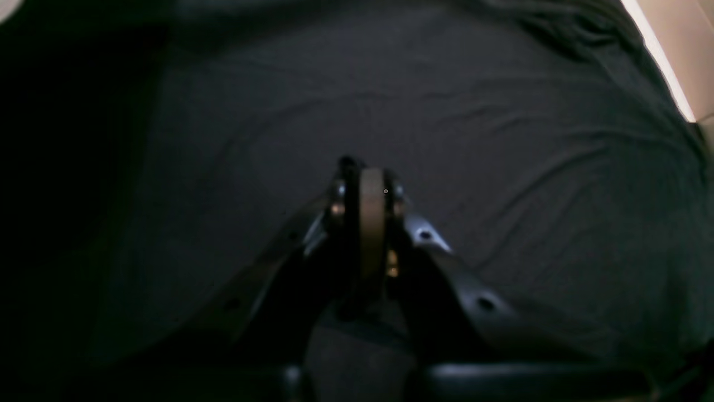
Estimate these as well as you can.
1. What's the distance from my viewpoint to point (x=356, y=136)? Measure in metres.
0.271 metres
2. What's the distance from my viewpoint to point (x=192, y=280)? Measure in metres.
0.199 metres
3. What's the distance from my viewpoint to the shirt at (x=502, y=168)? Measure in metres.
0.307 metres
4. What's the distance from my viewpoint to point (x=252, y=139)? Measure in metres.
0.240 metres
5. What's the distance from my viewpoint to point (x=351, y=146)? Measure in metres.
0.266 metres
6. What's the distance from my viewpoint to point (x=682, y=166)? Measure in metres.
0.415 metres
